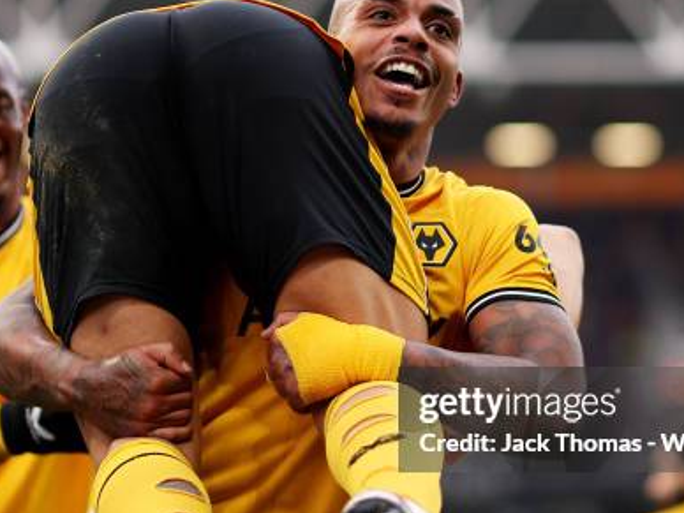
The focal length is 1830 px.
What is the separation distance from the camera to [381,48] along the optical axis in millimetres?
4084

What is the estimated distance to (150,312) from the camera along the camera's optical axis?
3517 millimetres

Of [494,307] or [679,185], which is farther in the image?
[679,185]

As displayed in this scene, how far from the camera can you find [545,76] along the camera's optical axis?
55.5ft

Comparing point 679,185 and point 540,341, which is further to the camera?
point 679,185

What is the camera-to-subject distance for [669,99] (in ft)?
73.0

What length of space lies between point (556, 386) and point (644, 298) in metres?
21.9

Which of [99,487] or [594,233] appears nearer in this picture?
[99,487]

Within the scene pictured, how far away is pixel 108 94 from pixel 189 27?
0.21m

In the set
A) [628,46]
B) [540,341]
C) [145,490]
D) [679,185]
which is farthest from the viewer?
[679,185]

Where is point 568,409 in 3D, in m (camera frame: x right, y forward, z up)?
(0.48, 3.85, -0.32)

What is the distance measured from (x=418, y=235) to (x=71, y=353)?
3.03 feet

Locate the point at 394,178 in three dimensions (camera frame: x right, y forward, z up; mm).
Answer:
(120, 4251, 179)

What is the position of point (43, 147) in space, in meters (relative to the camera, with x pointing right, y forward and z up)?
(-0.59, 3.63, 0.22)

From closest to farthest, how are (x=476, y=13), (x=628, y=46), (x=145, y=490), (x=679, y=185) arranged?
1. (x=145, y=490)
2. (x=476, y=13)
3. (x=628, y=46)
4. (x=679, y=185)

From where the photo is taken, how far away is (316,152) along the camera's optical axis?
3.46 meters

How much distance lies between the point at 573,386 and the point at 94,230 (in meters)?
1.07

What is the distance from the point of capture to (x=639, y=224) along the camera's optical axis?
25786mm

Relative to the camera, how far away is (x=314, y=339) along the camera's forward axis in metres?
3.36

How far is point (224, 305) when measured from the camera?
3.74 m

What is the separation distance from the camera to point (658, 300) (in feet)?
82.8

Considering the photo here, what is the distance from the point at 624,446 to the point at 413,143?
89cm

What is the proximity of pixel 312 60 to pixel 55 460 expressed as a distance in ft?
6.32
